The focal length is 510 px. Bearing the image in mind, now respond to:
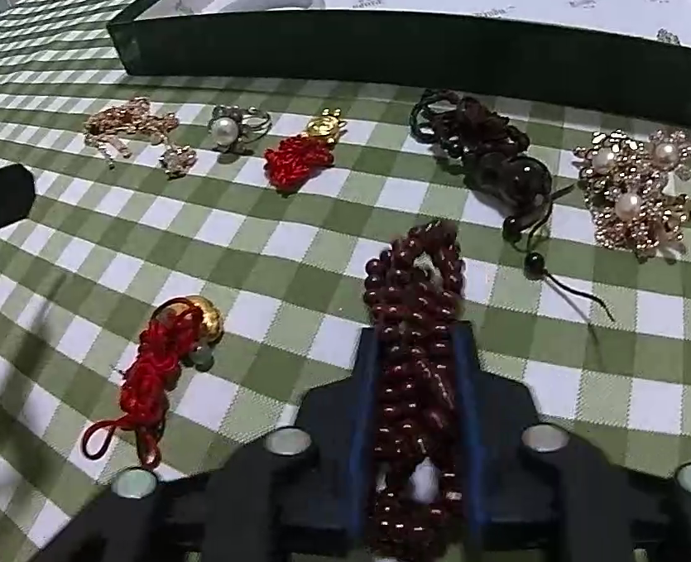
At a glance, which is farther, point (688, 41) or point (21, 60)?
point (21, 60)

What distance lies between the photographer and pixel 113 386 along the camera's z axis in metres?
0.141

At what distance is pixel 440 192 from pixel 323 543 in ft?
0.406

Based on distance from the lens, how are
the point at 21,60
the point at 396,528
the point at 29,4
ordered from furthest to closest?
the point at 29,4
the point at 21,60
the point at 396,528

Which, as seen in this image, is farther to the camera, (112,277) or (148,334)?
(112,277)

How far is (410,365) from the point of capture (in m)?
0.112

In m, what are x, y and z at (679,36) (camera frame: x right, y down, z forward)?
(0.176, -0.127, 0.203)

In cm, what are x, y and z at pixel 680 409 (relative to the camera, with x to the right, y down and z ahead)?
(8.4, 3.6, 10.6)

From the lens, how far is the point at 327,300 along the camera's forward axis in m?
0.147

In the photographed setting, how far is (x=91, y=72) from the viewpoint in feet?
0.913

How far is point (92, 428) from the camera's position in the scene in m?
0.134

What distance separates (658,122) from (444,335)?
0.449ft

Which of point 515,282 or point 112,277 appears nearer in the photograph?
point 515,282

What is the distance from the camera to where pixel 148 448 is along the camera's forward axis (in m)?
0.125

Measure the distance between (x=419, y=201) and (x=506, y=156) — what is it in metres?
0.033

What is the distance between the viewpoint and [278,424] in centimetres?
12.7

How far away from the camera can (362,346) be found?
11.2cm

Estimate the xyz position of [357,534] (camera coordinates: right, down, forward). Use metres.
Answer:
(0.001, 0.037, 0.068)

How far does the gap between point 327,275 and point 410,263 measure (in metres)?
0.031

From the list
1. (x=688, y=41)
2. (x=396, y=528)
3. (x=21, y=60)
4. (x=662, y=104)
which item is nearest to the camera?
(x=396, y=528)

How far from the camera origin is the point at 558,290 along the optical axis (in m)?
0.135

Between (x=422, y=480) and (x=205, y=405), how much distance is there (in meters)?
0.062

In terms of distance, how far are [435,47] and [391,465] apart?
0.155 meters
